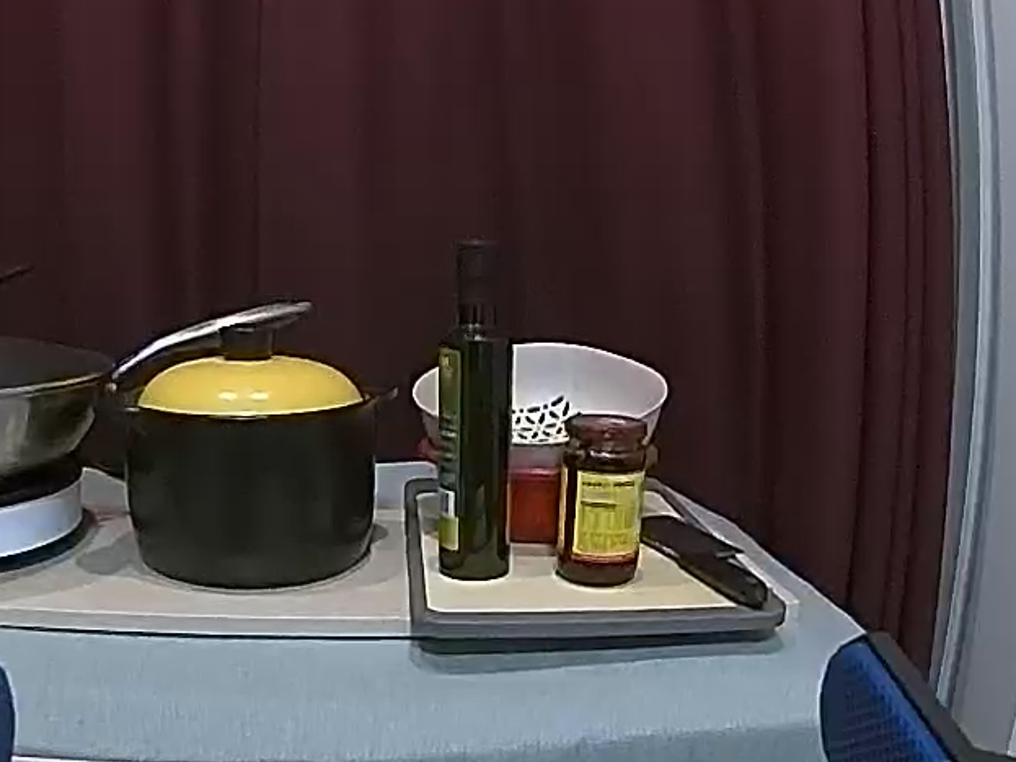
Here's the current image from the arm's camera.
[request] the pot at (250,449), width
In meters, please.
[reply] 0.212 m
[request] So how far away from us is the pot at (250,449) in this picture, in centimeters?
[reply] 78.4 cm
